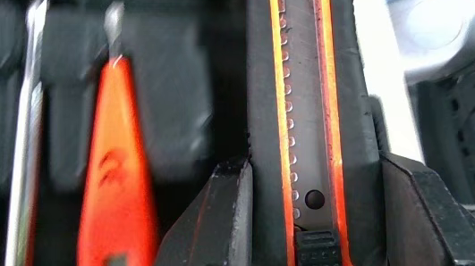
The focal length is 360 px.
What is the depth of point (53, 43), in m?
0.100
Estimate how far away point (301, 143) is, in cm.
10.3
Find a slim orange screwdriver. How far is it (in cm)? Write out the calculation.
Location: (118, 228)
Opposite edges: (87, 181), (149, 181)
Apparent size = 149 − 87 = 62 px
Physical size ≈ 1.5 cm
Distance from the camera = focal length × physical size ÷ apparent size = 360 × 1.5 ÷ 62 = 8.7 cm
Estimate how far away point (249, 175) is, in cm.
9.2
